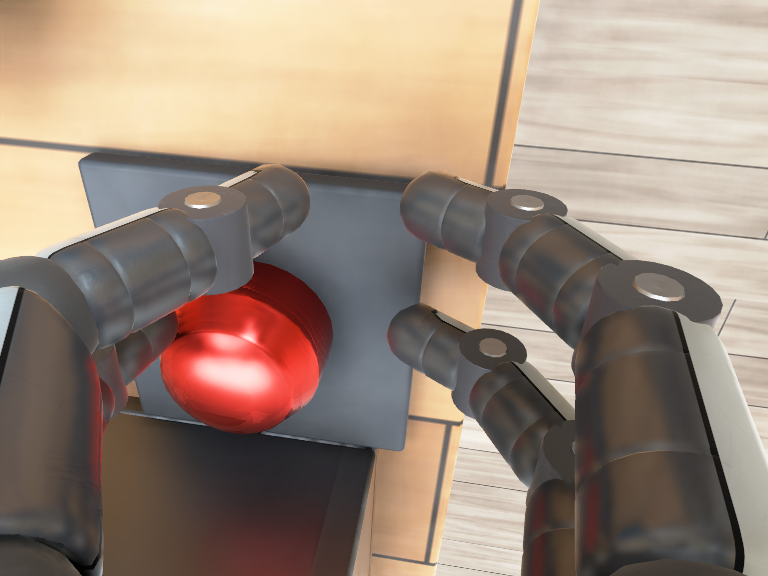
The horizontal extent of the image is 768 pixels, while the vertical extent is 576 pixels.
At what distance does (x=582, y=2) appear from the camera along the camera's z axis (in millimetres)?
822

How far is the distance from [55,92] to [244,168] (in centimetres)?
5.6

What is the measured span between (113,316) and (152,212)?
22 millimetres

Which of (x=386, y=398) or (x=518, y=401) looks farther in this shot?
(x=386, y=398)

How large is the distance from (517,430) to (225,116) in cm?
11.0

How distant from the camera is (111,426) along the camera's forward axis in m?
0.199

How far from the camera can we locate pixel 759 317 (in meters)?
1.059

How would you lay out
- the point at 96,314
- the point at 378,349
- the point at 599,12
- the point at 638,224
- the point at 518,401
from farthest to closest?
the point at 638,224 > the point at 599,12 > the point at 378,349 > the point at 518,401 > the point at 96,314

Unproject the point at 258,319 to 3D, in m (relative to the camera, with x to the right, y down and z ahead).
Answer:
(-0.033, 0.008, 0.142)

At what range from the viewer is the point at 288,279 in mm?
157

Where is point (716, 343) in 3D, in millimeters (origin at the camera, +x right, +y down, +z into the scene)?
(43, 7, 70)

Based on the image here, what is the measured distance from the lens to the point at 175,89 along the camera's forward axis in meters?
0.145

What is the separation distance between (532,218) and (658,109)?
0.936 m

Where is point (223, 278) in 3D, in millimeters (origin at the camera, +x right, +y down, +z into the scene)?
(-31, -2, 103)

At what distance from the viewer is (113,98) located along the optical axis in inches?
5.85

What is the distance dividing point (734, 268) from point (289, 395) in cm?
110.6

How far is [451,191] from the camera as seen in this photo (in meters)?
0.114

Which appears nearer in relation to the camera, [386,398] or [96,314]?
[96,314]

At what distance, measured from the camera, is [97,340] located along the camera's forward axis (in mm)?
84

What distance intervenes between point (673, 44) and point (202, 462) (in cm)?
93.4

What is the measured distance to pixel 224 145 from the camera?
15.1 cm

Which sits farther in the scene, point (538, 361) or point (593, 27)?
point (538, 361)

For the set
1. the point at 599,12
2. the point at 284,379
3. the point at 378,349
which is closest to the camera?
the point at 284,379
